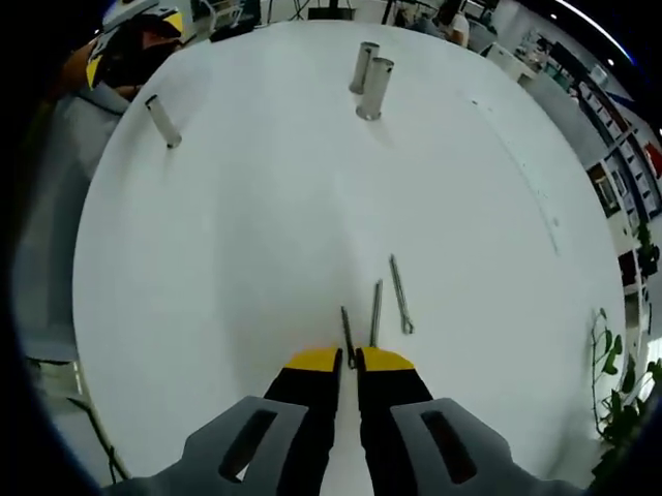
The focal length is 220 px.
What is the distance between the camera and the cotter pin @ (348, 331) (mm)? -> It's about 125 mm away.
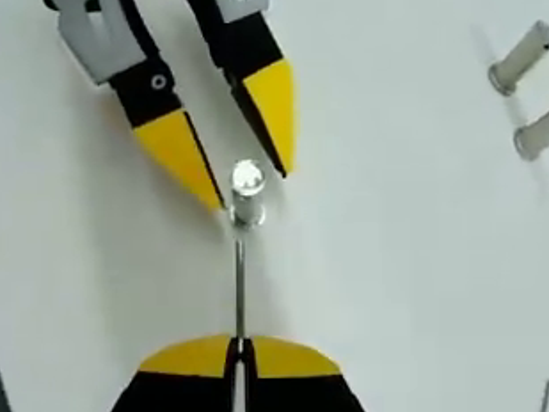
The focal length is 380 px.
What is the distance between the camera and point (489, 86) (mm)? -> It's about 233 mm away.
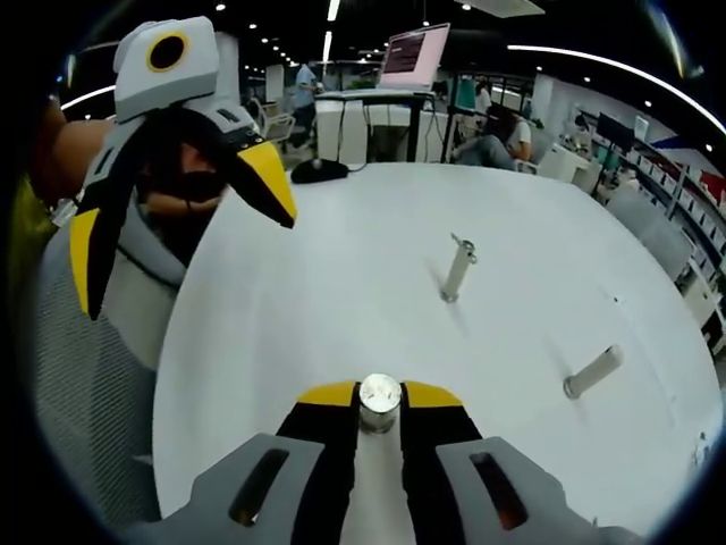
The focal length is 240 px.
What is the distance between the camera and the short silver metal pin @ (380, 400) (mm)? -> It's about 97 mm away.
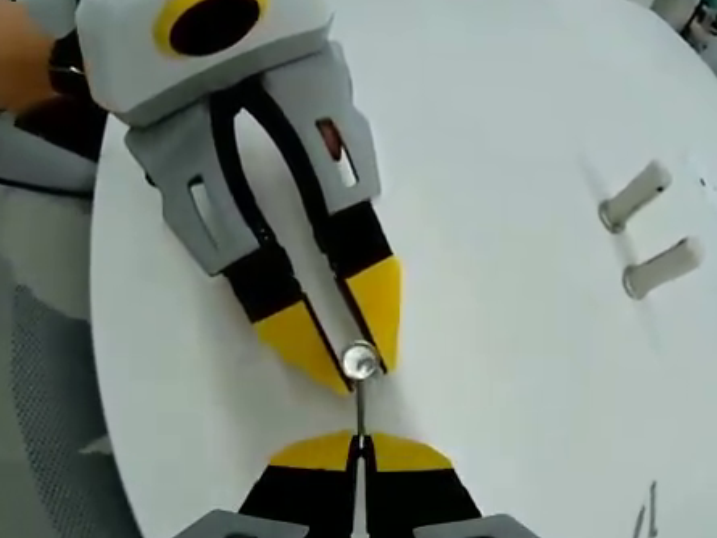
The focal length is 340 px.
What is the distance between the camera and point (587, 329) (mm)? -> It's about 177 mm away.
